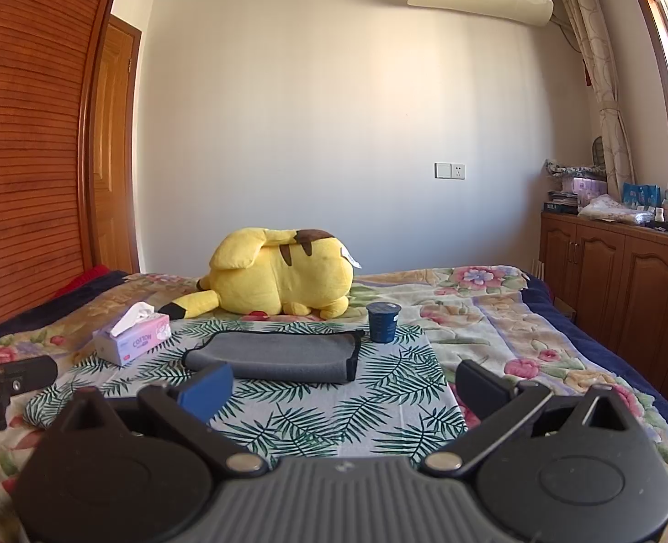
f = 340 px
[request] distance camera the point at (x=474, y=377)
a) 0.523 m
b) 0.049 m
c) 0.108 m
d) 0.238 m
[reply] c) 0.108 m
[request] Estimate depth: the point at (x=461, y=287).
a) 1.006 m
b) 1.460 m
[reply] a) 1.006 m
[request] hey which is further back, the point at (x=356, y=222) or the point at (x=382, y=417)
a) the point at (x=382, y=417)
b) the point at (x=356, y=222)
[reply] b) the point at (x=356, y=222)
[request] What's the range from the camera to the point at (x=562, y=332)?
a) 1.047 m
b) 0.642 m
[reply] b) 0.642 m
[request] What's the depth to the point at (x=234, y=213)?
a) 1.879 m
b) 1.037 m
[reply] a) 1.879 m
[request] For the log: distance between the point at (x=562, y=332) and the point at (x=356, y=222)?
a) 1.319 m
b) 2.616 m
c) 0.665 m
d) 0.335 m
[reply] a) 1.319 m
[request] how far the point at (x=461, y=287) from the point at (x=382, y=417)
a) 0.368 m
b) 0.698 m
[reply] b) 0.698 m
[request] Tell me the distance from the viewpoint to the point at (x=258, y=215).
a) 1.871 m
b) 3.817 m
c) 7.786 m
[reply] a) 1.871 m
